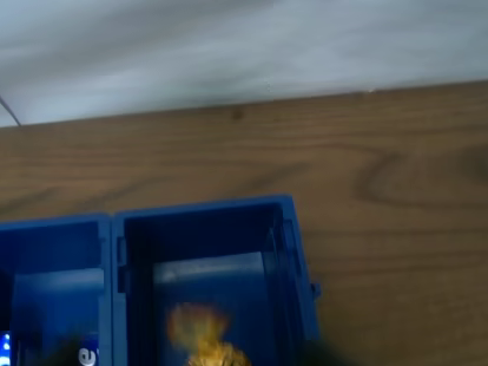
Q1. In this image, how far are the gripper's fingertips from the blue three-compartment tray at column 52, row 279?
A1. Something like 8 inches.

